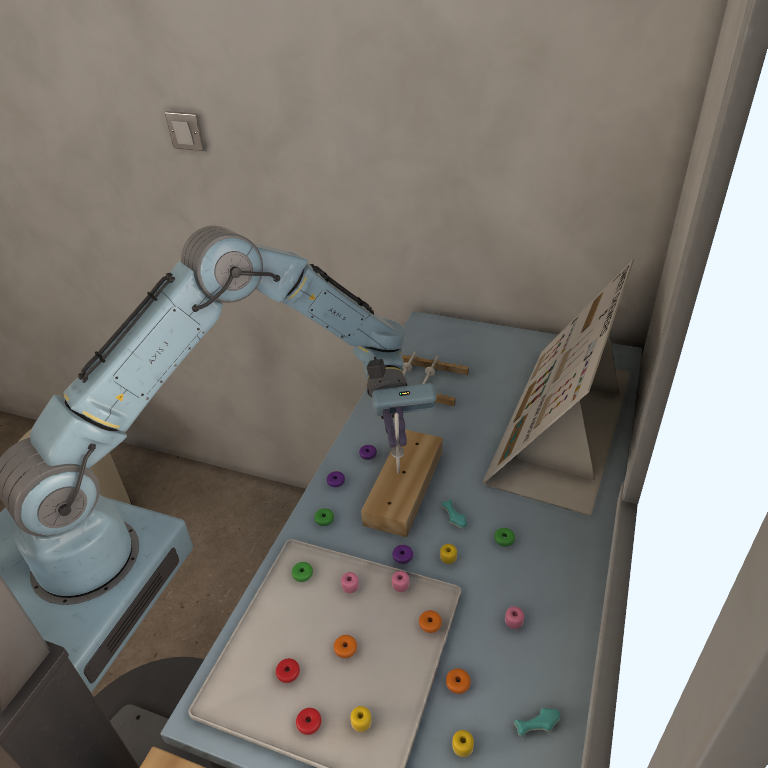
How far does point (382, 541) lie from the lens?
113.8 centimetres

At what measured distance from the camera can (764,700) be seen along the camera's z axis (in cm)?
18.5

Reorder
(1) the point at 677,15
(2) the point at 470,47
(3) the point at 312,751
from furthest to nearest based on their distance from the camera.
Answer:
1. (2) the point at 470,47
2. (1) the point at 677,15
3. (3) the point at 312,751

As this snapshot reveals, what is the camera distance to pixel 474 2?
1.23m

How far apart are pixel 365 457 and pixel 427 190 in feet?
2.00

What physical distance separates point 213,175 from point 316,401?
2.304 feet

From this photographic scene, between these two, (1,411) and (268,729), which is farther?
(1,411)

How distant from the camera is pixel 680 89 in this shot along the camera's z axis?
3.926 ft

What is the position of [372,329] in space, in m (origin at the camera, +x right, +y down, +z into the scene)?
(-0.020, -0.093, 1.161)

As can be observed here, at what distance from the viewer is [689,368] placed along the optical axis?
1.856 feet

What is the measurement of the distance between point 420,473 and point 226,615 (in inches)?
40.94

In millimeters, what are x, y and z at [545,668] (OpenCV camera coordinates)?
(226, 398, 955)

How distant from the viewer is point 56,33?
156.7 cm

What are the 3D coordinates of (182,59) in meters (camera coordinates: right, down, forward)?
(-0.442, -0.712, 1.496)

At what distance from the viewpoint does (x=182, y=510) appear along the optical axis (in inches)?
89.05

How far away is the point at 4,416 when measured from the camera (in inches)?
105.54

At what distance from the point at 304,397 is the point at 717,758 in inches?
73.03

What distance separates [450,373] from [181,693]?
0.93 metres

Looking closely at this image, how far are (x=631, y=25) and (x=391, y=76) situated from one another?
1.483ft

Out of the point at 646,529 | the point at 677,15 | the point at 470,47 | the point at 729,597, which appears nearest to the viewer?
the point at 729,597

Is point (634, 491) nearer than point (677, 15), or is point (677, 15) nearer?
point (634, 491)

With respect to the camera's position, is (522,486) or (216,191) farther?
(216,191)

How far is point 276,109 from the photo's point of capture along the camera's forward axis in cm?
149.1
